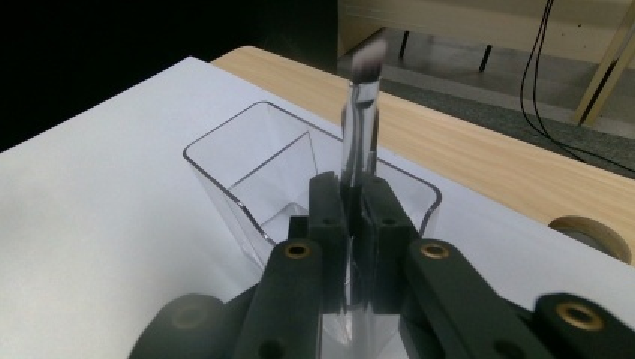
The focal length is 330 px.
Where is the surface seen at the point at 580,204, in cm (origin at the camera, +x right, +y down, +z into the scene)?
(21.0, 2.0, 25.7)

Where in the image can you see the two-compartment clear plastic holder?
(247, 175)

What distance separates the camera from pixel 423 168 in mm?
280

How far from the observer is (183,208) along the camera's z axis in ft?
0.95

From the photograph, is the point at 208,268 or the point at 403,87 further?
the point at 403,87

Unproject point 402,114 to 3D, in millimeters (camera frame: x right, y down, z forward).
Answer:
(97, -73, 367)

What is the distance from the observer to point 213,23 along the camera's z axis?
2.823 feet

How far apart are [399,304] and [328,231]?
1.06 inches

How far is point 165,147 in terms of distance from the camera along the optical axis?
35.6 centimetres

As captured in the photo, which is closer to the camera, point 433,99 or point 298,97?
point 298,97

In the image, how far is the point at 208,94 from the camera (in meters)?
0.42

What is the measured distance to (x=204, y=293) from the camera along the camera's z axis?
22.9cm

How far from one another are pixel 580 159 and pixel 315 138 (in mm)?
1271

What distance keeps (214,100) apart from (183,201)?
16.3 cm

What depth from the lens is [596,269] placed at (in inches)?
7.83

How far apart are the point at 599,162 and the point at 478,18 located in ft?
2.10

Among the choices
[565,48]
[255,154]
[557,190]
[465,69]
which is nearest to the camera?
[255,154]

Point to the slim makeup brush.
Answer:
[361, 124]

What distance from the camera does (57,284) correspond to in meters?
0.25
